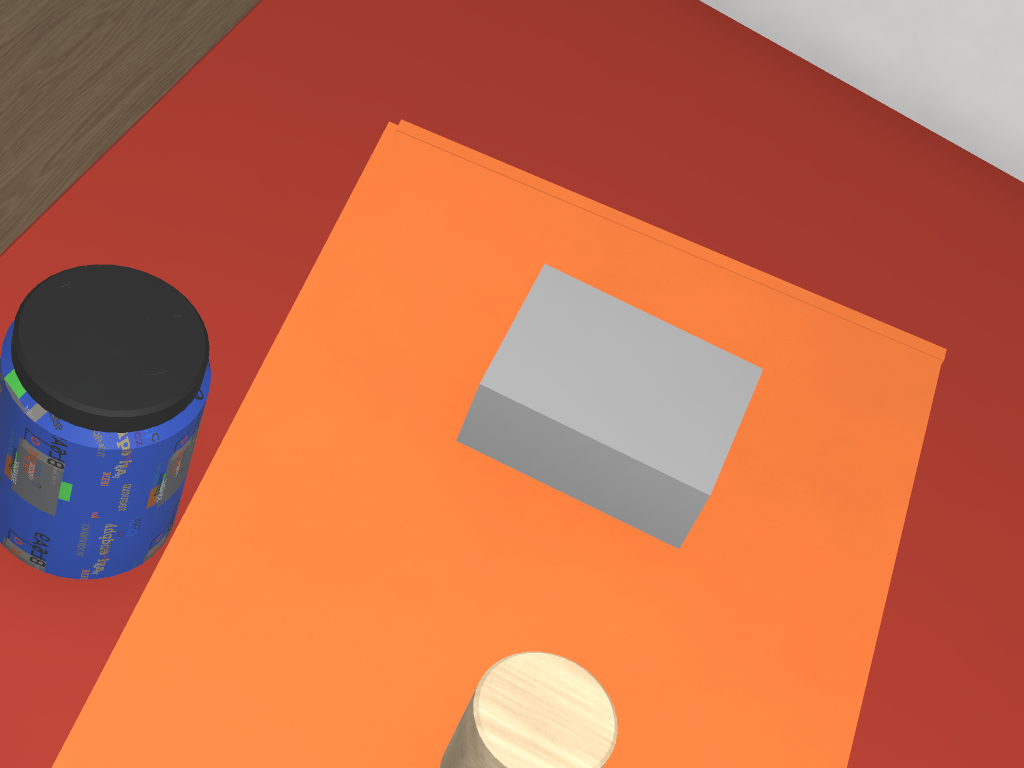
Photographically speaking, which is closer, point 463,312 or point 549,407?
point 549,407

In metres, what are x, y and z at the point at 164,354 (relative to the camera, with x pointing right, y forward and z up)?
(-0.147, 0.951, 0.013)

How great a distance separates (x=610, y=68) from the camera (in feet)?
4.366

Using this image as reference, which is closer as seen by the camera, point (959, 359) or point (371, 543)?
point (371, 543)

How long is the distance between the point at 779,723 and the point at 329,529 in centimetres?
14.5

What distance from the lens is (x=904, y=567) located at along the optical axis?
115.5cm

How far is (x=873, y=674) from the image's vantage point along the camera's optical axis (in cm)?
110.8

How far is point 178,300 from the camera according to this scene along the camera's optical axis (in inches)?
38.23

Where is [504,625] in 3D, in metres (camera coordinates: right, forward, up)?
(-0.002, 0.659, -0.071)

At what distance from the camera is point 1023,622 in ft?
3.784

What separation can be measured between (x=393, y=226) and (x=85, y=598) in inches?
13.62

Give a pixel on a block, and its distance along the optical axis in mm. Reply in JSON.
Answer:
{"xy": [610, 406], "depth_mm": 682}

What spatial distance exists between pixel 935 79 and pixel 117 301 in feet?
1.944

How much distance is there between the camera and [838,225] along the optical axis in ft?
4.264

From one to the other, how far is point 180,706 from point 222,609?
34 millimetres

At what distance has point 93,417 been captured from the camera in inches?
36.48

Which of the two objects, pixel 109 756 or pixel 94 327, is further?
pixel 94 327

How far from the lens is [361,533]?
666 millimetres
